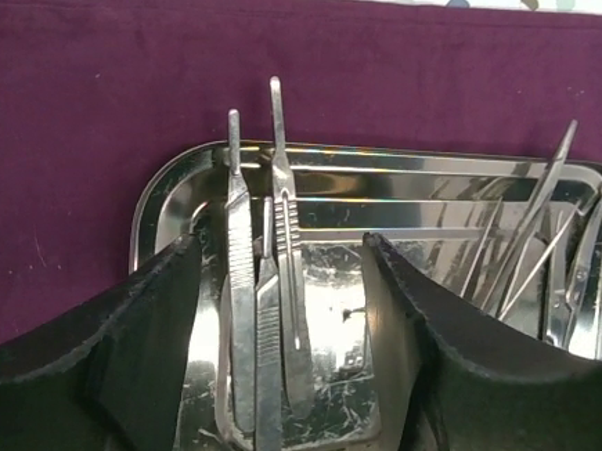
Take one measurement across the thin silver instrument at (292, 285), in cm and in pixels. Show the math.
Physical size ≈ 13.7 cm
Edges: (280, 83), (301, 417)
Size in the image = sqrt((301 - 280)^2 + (417 - 83)^2) = 335 px
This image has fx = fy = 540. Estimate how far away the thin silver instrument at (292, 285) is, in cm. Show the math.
Distance = focal length * physical size / size in the image = 540 * 13.7 / 335 = 22.1 cm
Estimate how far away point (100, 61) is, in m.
0.186
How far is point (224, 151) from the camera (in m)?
0.201
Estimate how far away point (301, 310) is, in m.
0.219
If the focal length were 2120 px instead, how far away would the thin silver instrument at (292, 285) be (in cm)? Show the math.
Distance = focal length * physical size / size in the image = 2120 * 13.7 / 335 = 86.7 cm
